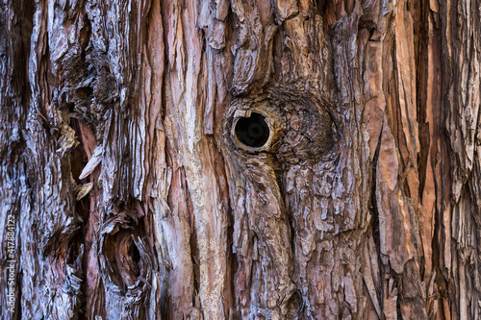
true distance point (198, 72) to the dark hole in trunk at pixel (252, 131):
10.4cm.
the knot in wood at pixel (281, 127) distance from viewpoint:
55.2cm.
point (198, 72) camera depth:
58.3cm.
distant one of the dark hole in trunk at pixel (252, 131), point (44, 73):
Point (44, 73).
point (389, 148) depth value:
54.5cm.
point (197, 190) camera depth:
58.5cm.
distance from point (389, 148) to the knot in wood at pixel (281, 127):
13.2cm.
